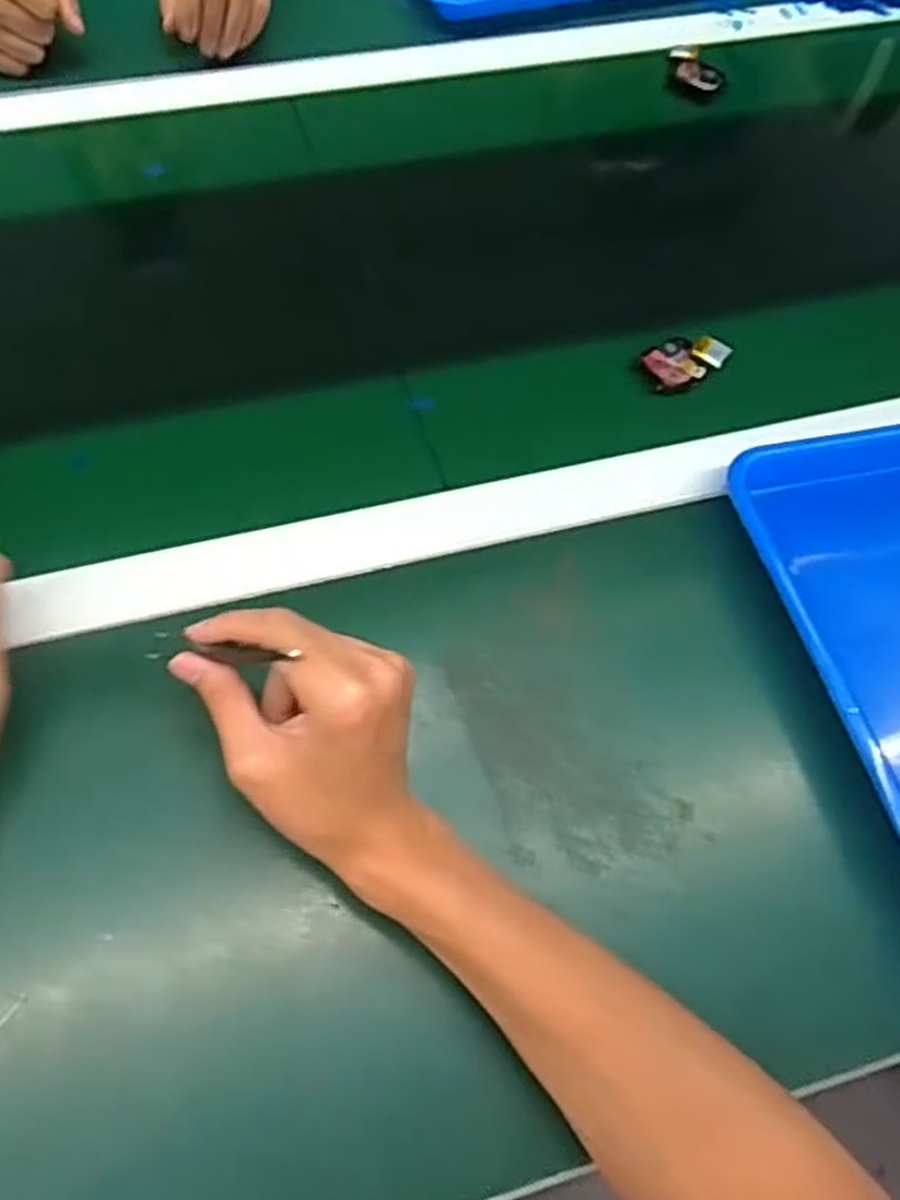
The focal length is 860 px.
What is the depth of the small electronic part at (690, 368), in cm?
59.4
